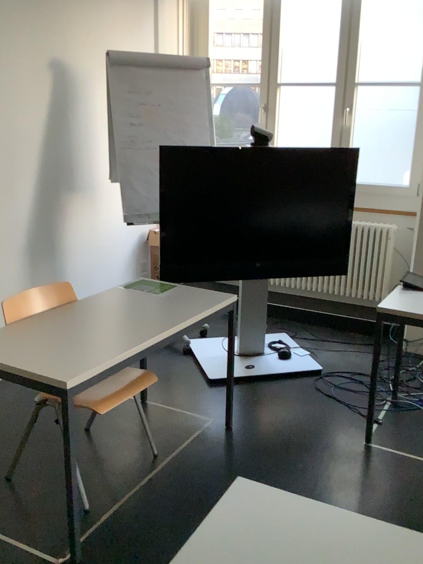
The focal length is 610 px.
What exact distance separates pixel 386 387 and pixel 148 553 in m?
1.95

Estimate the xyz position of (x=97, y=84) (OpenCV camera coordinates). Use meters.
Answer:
(-0.78, -1.35, 4.15)

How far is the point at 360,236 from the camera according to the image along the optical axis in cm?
469

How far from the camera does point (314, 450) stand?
299 centimetres

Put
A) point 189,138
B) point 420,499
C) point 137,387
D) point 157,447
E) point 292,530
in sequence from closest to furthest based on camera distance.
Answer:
point 292,530, point 137,387, point 420,499, point 157,447, point 189,138

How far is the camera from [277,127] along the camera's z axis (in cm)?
493

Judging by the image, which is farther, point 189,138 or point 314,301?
point 314,301

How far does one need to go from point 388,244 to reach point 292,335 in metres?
1.06

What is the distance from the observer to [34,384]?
82.1 inches

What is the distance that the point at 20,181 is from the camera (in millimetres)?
3579

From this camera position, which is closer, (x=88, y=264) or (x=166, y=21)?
(x=88, y=264)

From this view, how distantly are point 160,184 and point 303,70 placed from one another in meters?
1.75

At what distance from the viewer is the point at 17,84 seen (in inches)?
136

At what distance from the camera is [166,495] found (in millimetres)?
2600

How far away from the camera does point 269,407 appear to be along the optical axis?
11.3 feet

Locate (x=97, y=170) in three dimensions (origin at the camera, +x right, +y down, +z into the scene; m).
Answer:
(-0.80, -0.79, 4.29)

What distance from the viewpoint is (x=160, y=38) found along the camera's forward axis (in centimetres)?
477

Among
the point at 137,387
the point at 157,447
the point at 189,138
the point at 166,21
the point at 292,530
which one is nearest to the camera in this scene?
the point at 292,530

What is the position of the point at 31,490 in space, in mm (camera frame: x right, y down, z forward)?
(-774, 898, 2615)

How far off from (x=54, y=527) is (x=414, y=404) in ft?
6.90

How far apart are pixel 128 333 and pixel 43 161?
1.71 m

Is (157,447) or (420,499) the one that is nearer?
(420,499)

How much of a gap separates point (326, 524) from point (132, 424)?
77.7 inches
